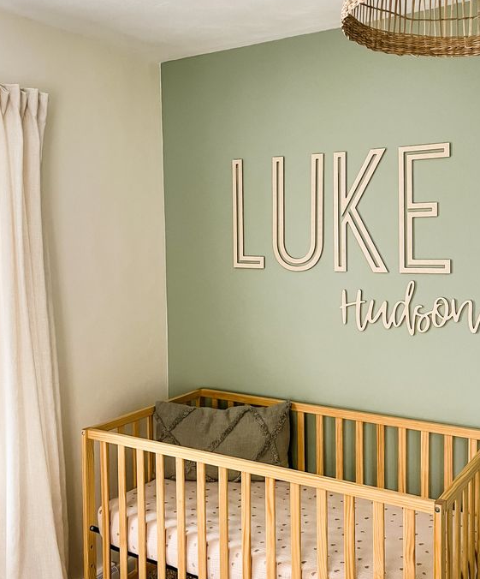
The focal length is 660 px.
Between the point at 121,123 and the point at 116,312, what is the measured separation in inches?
34.3

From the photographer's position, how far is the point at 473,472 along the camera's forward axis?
216cm

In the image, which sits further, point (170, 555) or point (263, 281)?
point (263, 281)

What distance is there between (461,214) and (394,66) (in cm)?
65

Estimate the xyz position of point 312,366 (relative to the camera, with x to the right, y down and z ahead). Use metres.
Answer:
(0.32, 0.34, 2.93)

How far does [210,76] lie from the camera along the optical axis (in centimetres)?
314

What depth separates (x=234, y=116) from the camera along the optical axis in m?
3.09

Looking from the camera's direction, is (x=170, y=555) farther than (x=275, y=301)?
No

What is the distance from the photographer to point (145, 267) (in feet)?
10.6

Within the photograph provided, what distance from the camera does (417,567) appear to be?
6.88ft

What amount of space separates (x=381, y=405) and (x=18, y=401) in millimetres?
1459

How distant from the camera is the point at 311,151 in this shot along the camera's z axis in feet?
9.45

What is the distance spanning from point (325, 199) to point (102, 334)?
45.8 inches

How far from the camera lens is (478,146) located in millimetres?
2507

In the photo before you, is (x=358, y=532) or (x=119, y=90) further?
(x=119, y=90)

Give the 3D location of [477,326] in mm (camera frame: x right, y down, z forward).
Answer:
(911, 143, 2532)

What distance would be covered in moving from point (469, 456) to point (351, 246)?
0.96m

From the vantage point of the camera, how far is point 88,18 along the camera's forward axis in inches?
105

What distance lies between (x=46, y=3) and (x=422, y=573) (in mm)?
2383

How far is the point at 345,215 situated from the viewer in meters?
2.79

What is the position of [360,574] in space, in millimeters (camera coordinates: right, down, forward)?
(387, 913, 2087)
